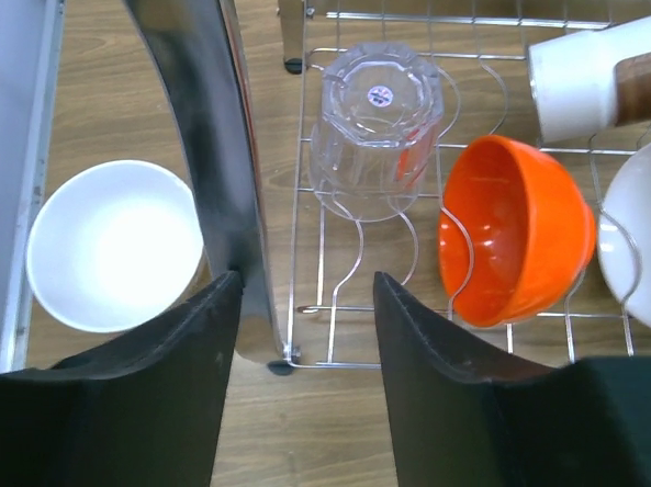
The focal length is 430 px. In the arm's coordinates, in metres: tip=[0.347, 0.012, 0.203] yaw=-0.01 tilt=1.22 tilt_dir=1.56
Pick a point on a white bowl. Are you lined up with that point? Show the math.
White bowl: pixel (115, 246)
Spot straight below the gripper: (316, 338)
Gap right in the picture ≈ -0.152 m
Gap up in the picture ≈ 0.064 m
Picture right, in the arm's axes = (cos(yaw), sin(yaw)) = (cos(-0.01), sin(-0.01)) = (1.000, -0.010)
Picture up, in the arm's axes = (-sin(yaw), cos(yaw)) = (0.010, 1.000)
Move = gap right × picture right + gap up × picture up = -0.152 × (1.000, -0.010) + 0.064 × (0.010, 1.000) = (-0.151, 0.066) m
Target = tip + move = (0.347, 0.012) + (-0.151, 0.066) = (0.196, 0.078) m
Length of the move = √((-0.151)² + 0.066²) = 0.165 m
Lined up (within 0.02 m)? 0.165 ≥ 0.02, so no
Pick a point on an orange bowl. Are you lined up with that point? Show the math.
Orange bowl: pixel (501, 210)
Spot straight below the gripper: (316, 338)
Gap right in the picture ≈ 0.127 m
Gap up in the picture ≈ 0.078 m
Picture right, in the arm's axes = (cos(yaw), sin(yaw)) = (cos(-0.01), sin(-0.01)) = (1.000, -0.010)
Picture up, in the arm's axes = (-sin(yaw), cos(yaw)) = (0.010, 1.000)
Move = gap right × picture right + gap up × picture up = 0.127 × (1.000, -0.010) + 0.078 × (0.010, 1.000) = (0.128, 0.077) m
Target = tip + move = (0.347, 0.012) + (0.128, 0.077) = (0.475, 0.089) m
Length of the move = √(0.128² + 0.077²) = 0.149 m
Lined up (within 0.02 m)? 0.149 ≥ 0.02, so no
